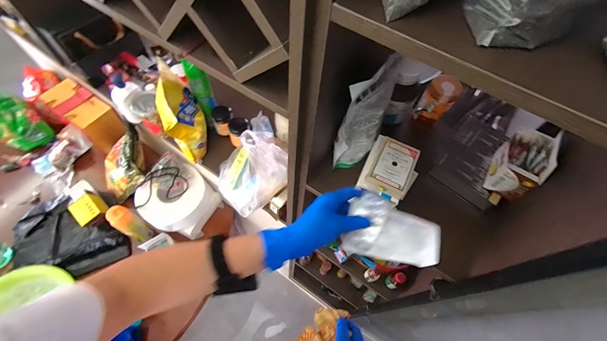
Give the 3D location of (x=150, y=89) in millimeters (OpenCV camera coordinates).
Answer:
(-492, -261, 916)

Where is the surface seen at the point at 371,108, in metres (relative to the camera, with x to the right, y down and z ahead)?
(0.124, -0.113, 0.518)

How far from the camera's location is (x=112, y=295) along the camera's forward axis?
12.84 inches

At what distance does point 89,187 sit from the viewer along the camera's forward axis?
108.3 cm

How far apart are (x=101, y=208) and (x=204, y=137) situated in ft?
1.792

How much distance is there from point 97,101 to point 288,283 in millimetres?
1243

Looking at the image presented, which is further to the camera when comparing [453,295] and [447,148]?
[447,148]

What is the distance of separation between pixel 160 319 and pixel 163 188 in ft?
1.405

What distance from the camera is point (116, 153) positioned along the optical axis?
42.24 inches

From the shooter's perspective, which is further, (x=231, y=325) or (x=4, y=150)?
(x=231, y=325)

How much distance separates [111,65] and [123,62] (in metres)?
0.038

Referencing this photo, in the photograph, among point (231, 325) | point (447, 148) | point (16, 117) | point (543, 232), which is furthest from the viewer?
point (231, 325)

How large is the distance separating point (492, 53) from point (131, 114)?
1055 millimetres

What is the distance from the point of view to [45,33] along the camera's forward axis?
37.70 inches

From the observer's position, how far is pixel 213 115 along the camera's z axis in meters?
0.938

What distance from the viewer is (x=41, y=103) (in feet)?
3.671

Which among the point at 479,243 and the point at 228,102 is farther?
the point at 228,102

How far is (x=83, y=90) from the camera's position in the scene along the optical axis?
1.124 m

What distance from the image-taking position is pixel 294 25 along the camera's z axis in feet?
0.988

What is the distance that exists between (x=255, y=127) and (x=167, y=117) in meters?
0.247

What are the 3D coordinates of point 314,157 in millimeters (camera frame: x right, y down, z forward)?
(24, -29, 637)

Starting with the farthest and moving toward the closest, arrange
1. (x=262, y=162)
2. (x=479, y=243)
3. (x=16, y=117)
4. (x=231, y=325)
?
1. (x=231, y=325)
2. (x=16, y=117)
3. (x=262, y=162)
4. (x=479, y=243)

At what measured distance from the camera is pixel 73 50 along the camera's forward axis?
3.260ft
